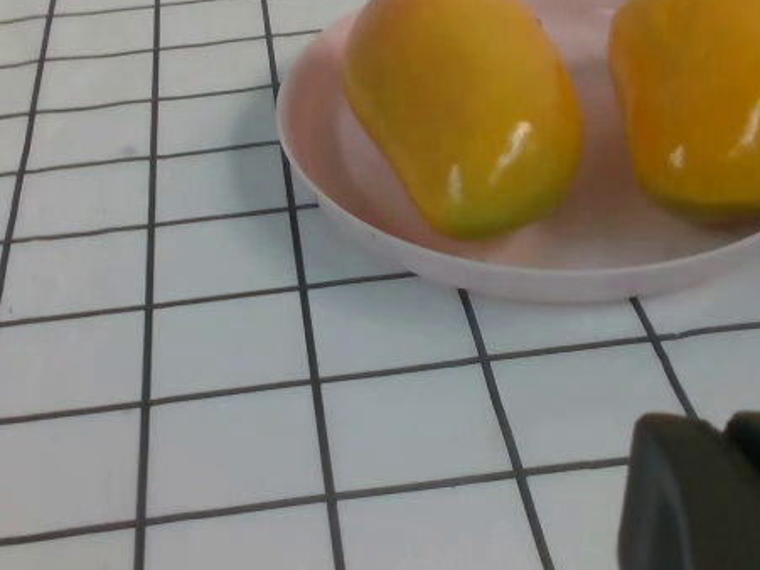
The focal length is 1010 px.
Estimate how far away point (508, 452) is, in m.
0.261
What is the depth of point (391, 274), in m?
0.314
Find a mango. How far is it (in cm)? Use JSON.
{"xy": [455, 83], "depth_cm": 30.1}
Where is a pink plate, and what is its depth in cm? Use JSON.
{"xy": [610, 245], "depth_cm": 30.9}
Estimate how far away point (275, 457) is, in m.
0.266
